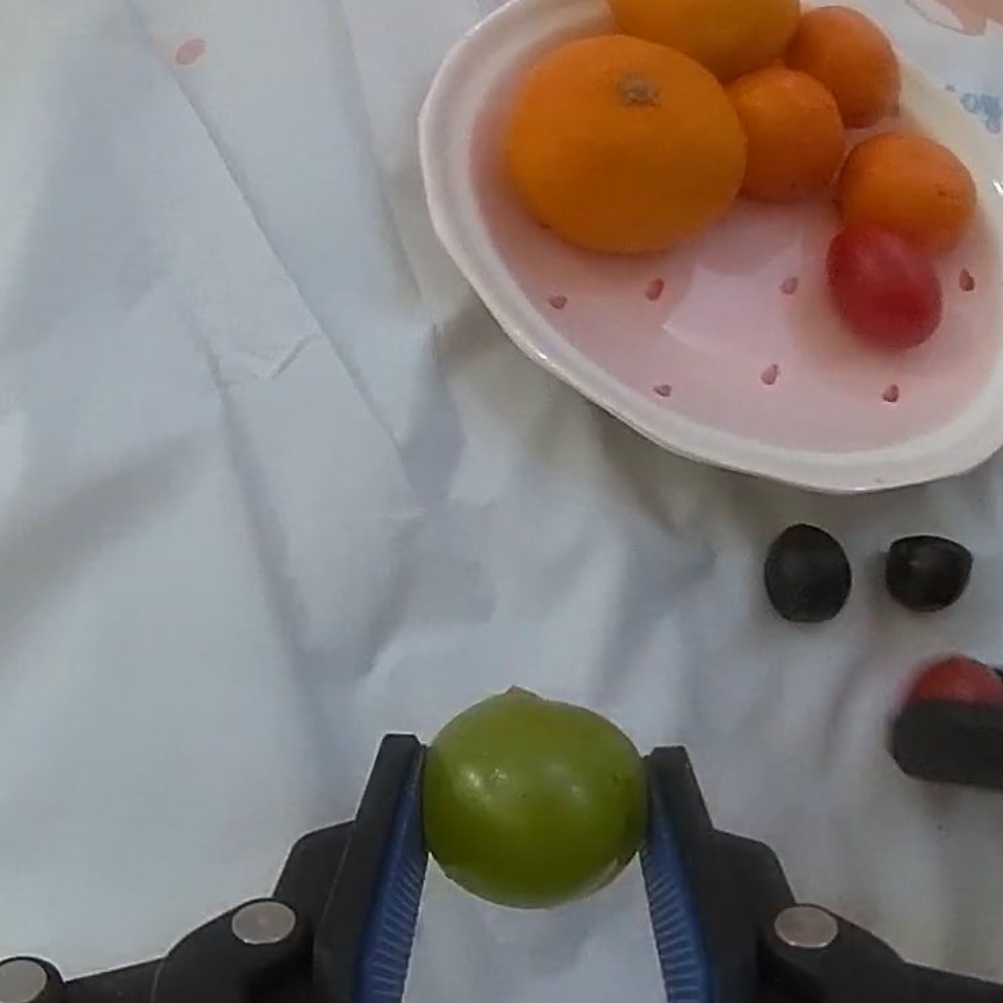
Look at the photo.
To grasp the green fruit, the gripper must open about 1.2 inches.
The range from the camera to the dark round grape at column 807, row 565 is 7.6 inches.
A straight line from the dark round grape at column 807, row 565 to the white cloth at column 18, row 222 would be 8.6 inches long.
Of the two, the white cloth at column 18, row 222 and the green fruit, the one nearest the camera is the green fruit.
